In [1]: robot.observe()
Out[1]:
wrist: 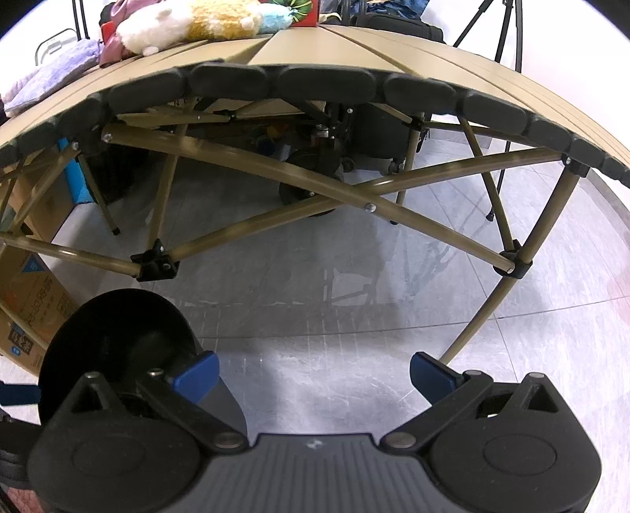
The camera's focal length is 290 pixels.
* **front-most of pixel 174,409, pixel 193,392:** Pixel 174,409
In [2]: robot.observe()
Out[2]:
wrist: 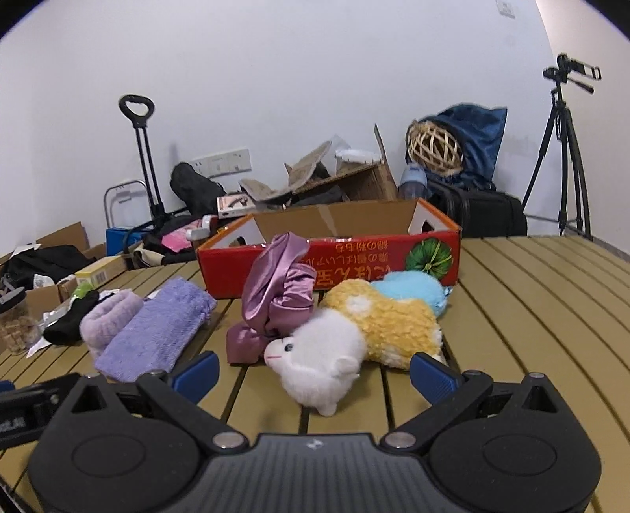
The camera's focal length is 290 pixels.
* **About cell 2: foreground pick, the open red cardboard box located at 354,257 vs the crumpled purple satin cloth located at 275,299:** The crumpled purple satin cloth
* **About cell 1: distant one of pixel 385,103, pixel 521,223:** Pixel 521,223
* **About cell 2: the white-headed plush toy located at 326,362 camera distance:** 17.9 centimetres
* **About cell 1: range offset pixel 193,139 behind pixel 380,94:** 8.2 centimetres
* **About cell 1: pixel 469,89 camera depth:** 7.2 centimetres
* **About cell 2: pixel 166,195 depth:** 108.6 centimetres
